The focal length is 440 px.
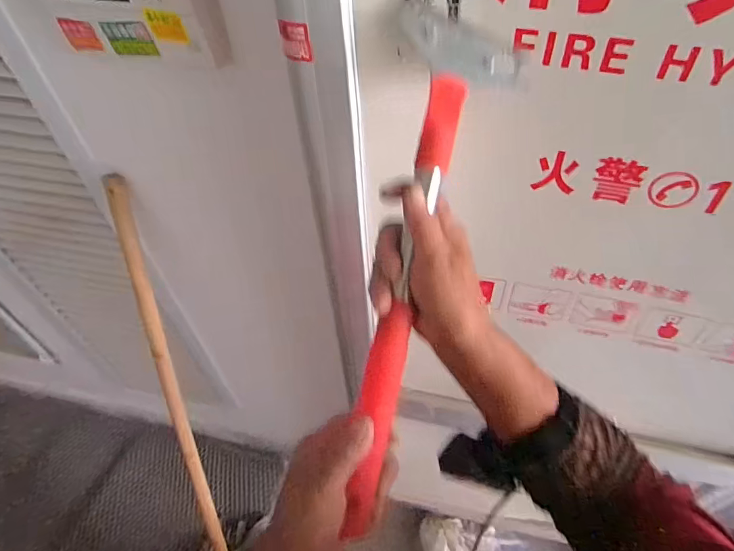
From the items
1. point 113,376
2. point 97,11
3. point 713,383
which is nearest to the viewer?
point 97,11

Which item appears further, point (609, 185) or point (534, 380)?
point (609, 185)

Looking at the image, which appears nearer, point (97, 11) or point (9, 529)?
point (97, 11)

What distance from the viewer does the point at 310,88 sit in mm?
375

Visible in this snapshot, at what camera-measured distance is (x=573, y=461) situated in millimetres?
335

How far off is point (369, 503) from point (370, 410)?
0.069m

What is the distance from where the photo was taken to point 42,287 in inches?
43.87

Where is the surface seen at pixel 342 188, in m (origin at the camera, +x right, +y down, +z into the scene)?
(-0.021, -0.090, 0.449)

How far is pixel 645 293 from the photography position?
0.463 meters

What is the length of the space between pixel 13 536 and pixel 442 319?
182.1 centimetres

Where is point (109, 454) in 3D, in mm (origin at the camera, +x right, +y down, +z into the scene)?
(-821, 572, 1626)

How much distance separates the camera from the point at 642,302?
1.569 ft

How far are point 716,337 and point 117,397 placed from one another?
1.616 m

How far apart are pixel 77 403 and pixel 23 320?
1.404 feet

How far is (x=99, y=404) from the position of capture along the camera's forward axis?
5.114 ft

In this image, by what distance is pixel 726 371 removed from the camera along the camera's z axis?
599 millimetres

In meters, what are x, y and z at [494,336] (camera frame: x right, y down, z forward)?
(0.095, 0.043, 0.319)

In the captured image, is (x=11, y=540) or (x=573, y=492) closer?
(x=573, y=492)

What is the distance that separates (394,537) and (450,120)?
1.342m

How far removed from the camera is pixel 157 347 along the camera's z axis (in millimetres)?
829

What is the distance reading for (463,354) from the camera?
325 millimetres

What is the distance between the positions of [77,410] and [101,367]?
0.278 m

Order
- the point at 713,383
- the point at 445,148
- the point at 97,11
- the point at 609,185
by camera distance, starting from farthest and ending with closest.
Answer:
the point at 713,383 > the point at 97,11 > the point at 609,185 > the point at 445,148
